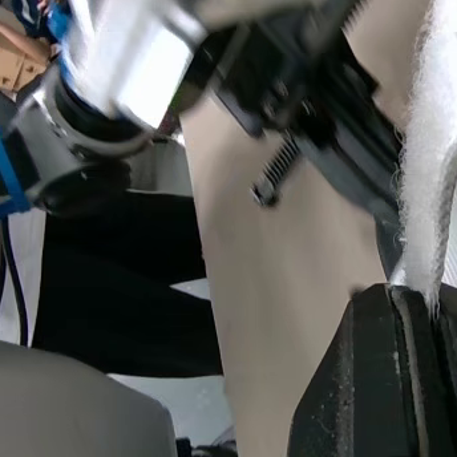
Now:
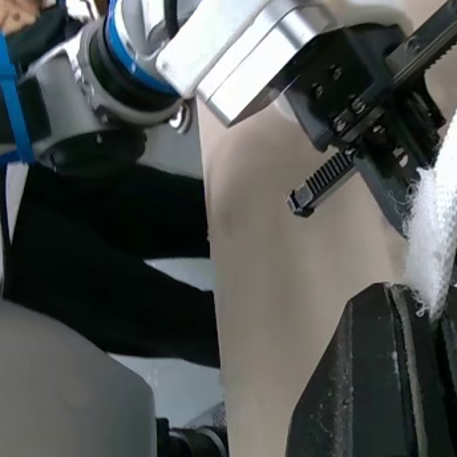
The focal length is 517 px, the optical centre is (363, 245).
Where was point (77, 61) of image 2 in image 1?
[46, 108]
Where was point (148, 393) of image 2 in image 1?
[165, 416]
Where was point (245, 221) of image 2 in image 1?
[233, 233]
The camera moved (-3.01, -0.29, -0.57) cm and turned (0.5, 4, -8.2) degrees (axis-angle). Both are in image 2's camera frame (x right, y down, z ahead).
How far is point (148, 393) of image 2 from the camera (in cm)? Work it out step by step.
Same point in image 1: (165, 416)
Lens distortion: small
Without the rotation = (165, 416) rotated by (-0.5, -4, 8.2) degrees = (98, 393)
Parallax in x = 98 - 148 = -50 px
Pixels from centre = 98 - 363 = -265 px
Depth = (focal length * move right - pixels from centre * move ahead) / parallax = (517 * (-3.01) - (-265) * (-0.57)) / (-50) = (-1556.17 - 151.05) / (-50) = -1707.22 / (-50) = 34.1 cm
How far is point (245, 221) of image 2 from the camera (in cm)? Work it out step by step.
Same point in image 1: (233, 233)
Lens distortion: small
Without the rotation = (233, 233) rotated by (-0.5, -4, 8.2) degrees = (197, 216)
Parallax in x = 197 - 245 = -48 px
Pixels from centre = 197 - 363 = -166 px
Depth = (focal length * move right - pixels from centre * move ahead) / parallax = (517 * (-3.01) - (-166) * (-0.57)) / (-48) = (-1556.17 - 94.62) / (-48) = -1650.79 / (-48) = 34.4 cm
